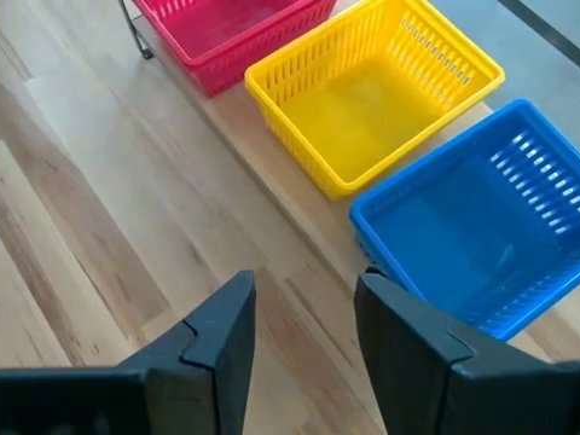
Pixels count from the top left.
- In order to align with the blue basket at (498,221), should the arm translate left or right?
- right
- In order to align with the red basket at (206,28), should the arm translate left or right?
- left
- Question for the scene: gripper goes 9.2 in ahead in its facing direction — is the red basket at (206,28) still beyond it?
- yes
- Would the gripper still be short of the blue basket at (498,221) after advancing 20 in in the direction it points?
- no
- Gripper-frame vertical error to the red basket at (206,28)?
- up 3.9 in
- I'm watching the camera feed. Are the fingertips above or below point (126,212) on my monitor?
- below
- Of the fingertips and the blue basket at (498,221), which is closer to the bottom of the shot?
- the fingertips
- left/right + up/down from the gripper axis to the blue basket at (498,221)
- right 6.7 in, then down 2.2 in
